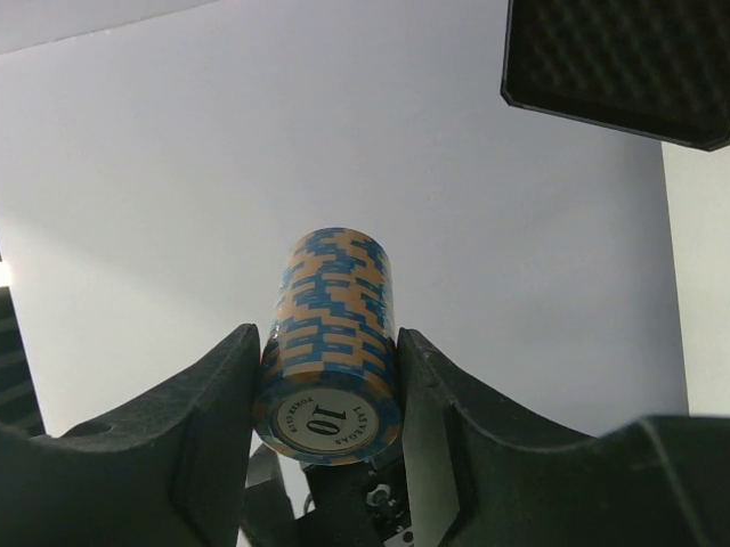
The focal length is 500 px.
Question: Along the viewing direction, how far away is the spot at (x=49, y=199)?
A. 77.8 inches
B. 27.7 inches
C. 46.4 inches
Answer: B

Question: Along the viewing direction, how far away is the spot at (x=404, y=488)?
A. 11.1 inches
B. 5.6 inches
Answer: A

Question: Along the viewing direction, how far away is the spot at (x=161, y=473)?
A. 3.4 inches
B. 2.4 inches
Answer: B

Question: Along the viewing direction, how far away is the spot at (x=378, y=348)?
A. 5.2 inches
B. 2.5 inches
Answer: A

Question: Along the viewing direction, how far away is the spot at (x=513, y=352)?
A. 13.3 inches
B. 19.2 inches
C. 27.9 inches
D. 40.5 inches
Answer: C

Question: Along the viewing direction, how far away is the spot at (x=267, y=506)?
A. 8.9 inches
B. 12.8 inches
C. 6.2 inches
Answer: A

